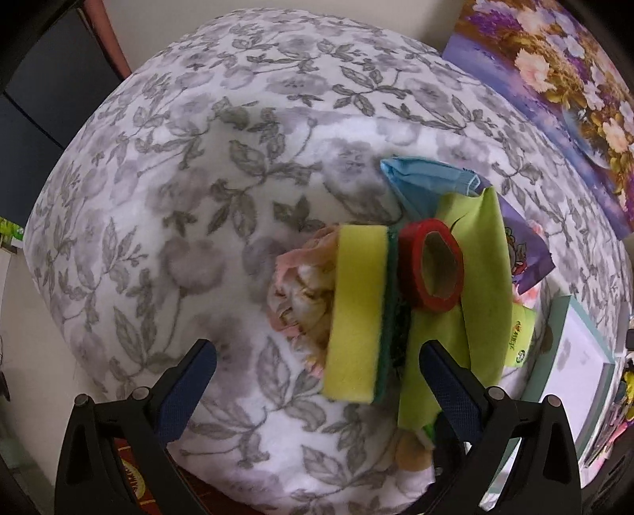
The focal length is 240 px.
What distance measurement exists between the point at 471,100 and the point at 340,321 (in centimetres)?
37.3

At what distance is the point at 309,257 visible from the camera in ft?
0.472

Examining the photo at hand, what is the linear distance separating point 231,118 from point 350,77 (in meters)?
0.158

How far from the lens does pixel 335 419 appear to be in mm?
164

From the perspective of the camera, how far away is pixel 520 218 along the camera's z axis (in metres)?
0.122

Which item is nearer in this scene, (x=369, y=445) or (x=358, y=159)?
(x=369, y=445)

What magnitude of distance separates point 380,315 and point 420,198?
107 millimetres

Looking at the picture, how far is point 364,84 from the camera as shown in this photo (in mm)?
227

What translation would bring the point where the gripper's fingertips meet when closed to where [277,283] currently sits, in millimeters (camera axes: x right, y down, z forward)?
(-25, -27, 29)

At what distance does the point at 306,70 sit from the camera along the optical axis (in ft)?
0.757

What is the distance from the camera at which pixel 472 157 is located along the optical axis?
210 mm

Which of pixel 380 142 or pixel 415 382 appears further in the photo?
pixel 380 142

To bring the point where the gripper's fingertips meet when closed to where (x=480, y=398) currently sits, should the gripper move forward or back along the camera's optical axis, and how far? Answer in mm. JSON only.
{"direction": "back", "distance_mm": 71}

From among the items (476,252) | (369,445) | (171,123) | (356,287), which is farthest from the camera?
(171,123)

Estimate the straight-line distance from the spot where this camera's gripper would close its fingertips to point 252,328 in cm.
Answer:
6.6

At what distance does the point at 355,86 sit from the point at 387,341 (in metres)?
0.281

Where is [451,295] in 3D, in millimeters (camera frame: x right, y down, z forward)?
(86, 15, 137)

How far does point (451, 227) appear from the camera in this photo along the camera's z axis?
0.141 m

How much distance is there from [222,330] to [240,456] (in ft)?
0.371

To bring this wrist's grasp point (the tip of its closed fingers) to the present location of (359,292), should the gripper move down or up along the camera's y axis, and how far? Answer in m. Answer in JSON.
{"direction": "up", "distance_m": 0.025}

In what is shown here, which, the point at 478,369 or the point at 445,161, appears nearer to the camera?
the point at 478,369

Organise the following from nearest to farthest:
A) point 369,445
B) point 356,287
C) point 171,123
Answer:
point 356,287 < point 369,445 < point 171,123

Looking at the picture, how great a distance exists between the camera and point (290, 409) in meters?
0.165

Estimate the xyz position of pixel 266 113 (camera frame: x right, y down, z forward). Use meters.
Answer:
(-0.048, -0.155, 0.197)

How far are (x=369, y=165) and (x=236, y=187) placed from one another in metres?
0.121

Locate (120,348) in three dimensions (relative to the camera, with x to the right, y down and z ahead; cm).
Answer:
(-18.6, 7.3, 16.7)

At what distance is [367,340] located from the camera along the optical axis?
0.108m
